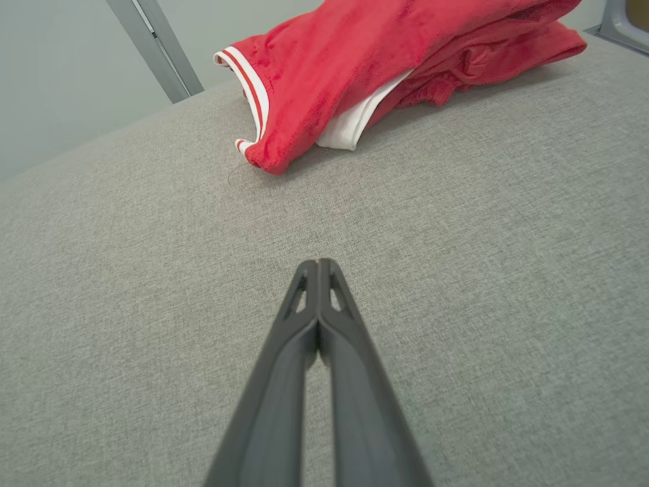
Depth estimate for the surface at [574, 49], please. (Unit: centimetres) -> The depth is 21.9 centimetres.
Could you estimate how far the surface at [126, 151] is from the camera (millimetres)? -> Approximately 313 millimetres.
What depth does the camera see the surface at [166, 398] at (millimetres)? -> Around 151 millimetres.
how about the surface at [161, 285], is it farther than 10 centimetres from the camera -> yes
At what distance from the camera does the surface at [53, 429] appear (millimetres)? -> Its depth is about 154 millimetres.
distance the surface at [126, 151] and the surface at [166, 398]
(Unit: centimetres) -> It's about 25.9 centimetres.
